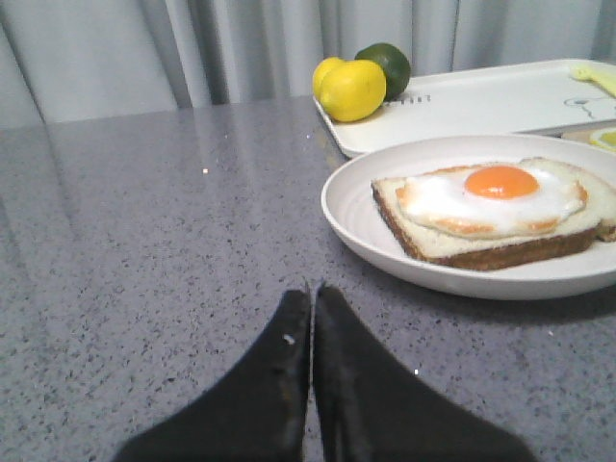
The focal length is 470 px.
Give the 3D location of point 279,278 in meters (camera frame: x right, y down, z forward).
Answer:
(-0.017, 0.039, 0.269)

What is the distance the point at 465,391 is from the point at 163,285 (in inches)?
6.84

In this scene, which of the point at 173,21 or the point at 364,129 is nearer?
the point at 364,129

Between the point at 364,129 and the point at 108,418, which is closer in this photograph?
the point at 108,418

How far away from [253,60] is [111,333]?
547 mm

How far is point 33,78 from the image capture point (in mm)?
658

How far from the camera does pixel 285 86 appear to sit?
2.378 feet

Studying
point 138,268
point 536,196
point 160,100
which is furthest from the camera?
point 160,100

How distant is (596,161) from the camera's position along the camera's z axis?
0.316 metres

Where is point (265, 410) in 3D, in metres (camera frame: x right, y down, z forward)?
(-0.006, 0.028, 0.067)

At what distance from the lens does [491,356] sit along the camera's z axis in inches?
7.93

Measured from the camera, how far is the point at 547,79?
619 mm

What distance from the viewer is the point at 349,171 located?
1.121 feet

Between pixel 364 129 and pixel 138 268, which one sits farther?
pixel 364 129

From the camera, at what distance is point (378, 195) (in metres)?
0.317

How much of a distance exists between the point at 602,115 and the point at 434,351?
38.7 cm

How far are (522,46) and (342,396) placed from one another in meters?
0.785

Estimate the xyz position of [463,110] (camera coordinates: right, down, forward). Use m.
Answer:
(0.176, -0.113, 0.541)

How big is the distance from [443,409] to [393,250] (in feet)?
0.697

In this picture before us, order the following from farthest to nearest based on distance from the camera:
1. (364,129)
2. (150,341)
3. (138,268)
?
(364,129) → (138,268) → (150,341)

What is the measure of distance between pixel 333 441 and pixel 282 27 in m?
0.674

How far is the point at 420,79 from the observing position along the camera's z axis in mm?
652

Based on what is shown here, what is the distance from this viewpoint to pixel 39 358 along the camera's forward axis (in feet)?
0.756
